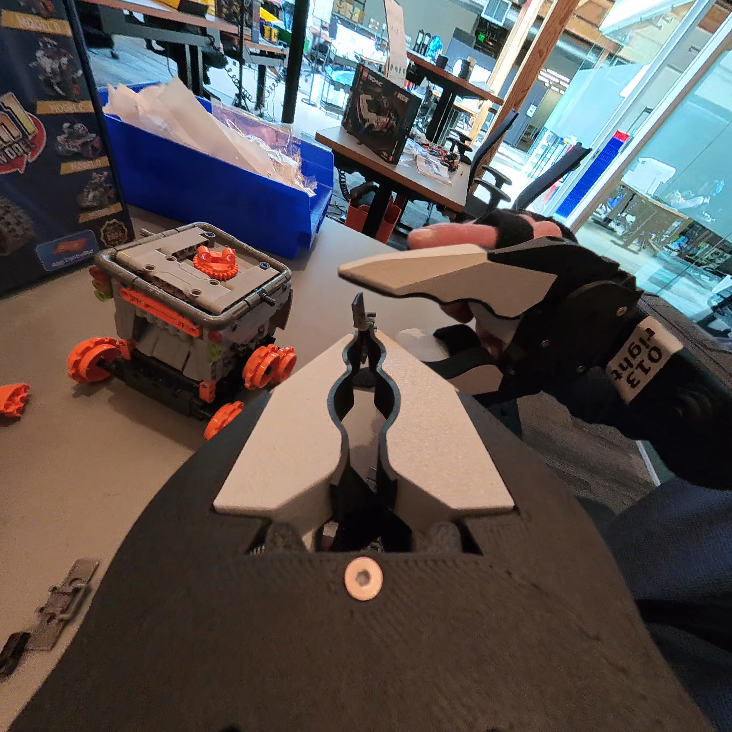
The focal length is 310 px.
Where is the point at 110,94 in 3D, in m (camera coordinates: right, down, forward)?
(-0.266, -0.283, 0.321)

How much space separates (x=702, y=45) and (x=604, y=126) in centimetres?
90.4

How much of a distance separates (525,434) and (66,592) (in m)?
1.68

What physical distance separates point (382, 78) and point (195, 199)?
4.817 ft

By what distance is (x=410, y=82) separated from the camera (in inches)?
89.81

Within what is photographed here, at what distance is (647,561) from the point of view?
0.25 m

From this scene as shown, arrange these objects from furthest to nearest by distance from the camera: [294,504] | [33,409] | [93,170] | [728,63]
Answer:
1. [728,63]
2. [93,170]
3. [33,409]
4. [294,504]

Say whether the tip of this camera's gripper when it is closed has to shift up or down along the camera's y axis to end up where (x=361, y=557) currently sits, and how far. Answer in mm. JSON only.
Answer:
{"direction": "down", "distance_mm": 48}

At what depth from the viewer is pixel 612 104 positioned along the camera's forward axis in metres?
3.87

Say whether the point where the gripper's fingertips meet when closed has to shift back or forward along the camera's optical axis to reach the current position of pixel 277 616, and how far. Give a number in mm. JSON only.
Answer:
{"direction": "back", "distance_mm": 107}

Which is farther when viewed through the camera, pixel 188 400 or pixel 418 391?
pixel 188 400

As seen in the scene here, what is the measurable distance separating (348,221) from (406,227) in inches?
33.44

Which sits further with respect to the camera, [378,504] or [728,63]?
[728,63]

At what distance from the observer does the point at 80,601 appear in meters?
0.17

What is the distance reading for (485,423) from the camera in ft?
0.28

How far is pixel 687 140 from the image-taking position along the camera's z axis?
9.757 ft

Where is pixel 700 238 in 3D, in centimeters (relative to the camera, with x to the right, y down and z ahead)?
(350.3, -133.5, 321.5)

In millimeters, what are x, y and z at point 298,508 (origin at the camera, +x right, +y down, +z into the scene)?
(-14, 30, 65)

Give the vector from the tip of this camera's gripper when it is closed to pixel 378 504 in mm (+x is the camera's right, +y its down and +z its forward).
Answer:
(10, 131, 106)

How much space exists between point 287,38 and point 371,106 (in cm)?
256.2

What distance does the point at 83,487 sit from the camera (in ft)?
0.66

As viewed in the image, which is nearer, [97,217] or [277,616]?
[277,616]

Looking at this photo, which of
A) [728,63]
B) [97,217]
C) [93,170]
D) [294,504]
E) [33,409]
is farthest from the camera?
[728,63]

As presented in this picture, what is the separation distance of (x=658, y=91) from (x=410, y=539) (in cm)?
541.0

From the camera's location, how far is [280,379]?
287 millimetres

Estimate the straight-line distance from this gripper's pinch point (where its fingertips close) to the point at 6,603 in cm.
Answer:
23.4

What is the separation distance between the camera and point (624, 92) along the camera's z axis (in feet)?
12.23
